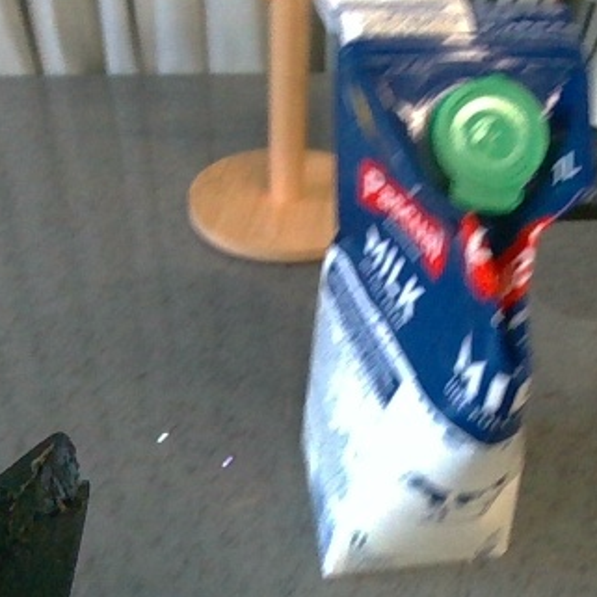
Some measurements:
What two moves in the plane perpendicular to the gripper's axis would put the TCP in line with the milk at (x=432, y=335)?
2.6 centimeters right / 4.8 centimeters down

